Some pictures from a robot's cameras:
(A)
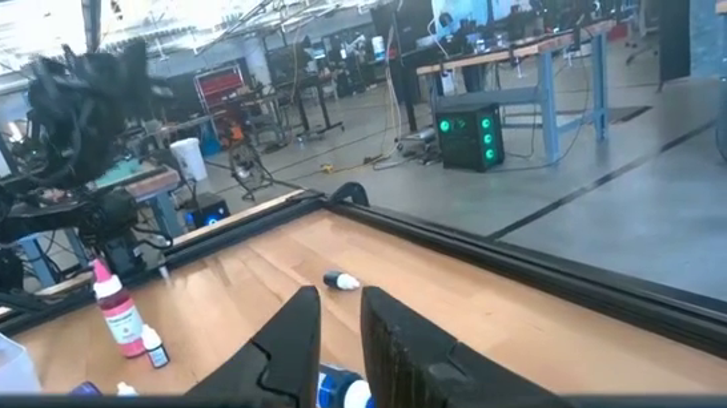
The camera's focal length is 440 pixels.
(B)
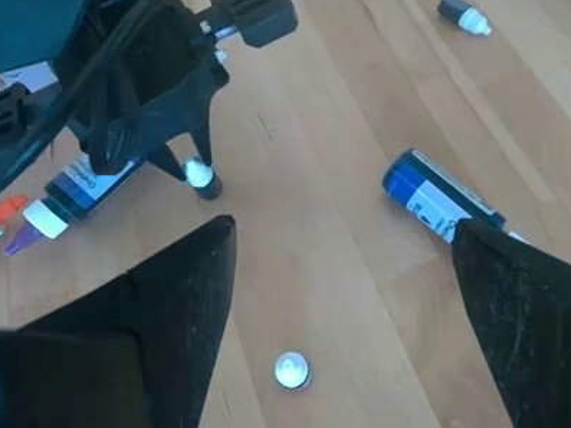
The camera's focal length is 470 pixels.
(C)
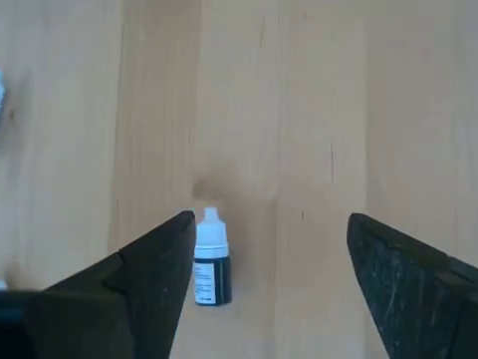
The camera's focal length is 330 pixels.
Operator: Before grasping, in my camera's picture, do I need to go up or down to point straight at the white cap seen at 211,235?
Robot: Down
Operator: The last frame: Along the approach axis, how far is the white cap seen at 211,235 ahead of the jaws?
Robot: 1.8 inches
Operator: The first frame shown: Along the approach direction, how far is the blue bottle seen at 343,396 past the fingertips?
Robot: 6.1 inches
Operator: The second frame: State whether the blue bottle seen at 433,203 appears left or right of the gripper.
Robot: Right
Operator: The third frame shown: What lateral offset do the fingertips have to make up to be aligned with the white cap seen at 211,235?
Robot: Left 1.0 inches
